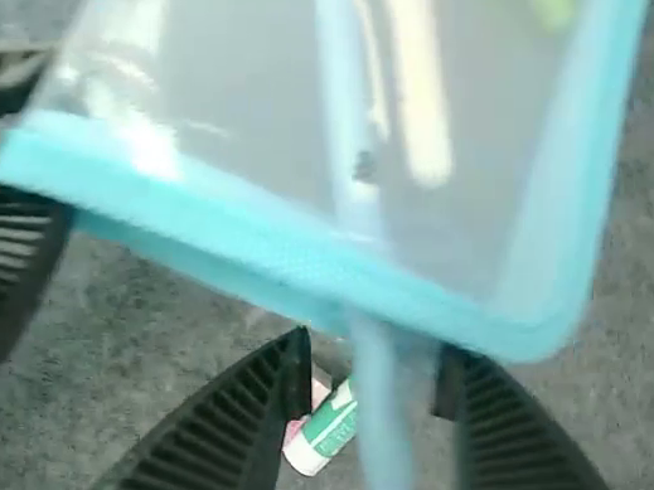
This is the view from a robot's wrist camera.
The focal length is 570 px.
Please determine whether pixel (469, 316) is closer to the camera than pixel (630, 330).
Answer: yep
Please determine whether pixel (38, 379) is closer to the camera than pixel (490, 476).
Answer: nope
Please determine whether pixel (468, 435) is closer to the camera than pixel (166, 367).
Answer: yep
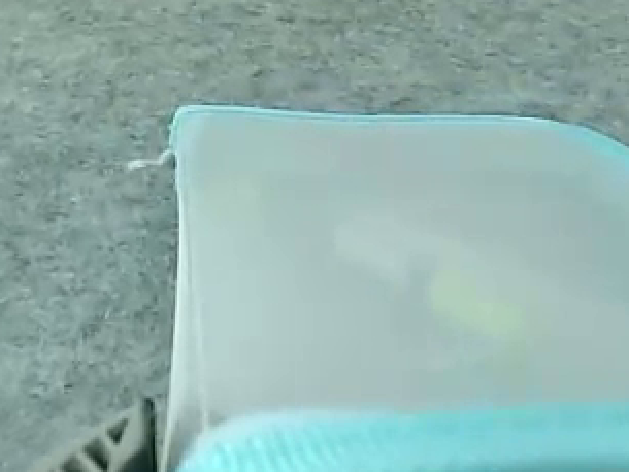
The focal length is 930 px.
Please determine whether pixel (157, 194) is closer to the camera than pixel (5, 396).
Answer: nope
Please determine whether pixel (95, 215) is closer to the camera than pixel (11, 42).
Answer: yep
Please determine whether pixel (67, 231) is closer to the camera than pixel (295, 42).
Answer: yep
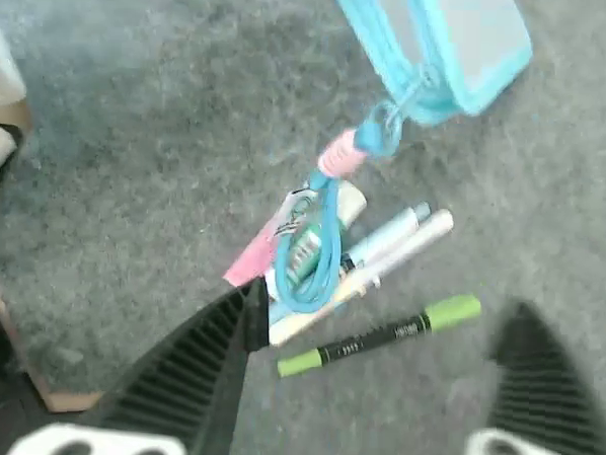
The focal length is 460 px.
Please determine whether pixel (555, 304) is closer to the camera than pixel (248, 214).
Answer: nope
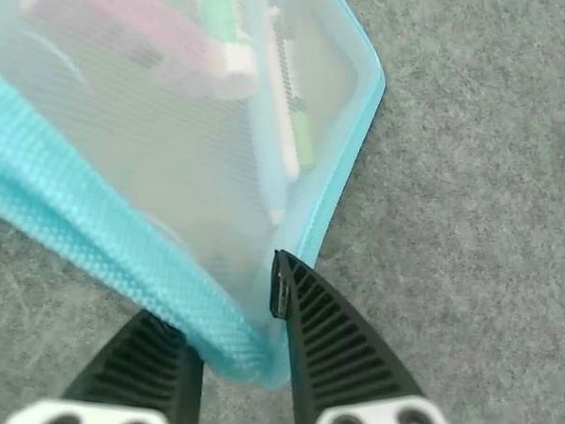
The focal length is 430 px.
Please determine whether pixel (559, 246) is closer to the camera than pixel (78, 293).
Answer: nope
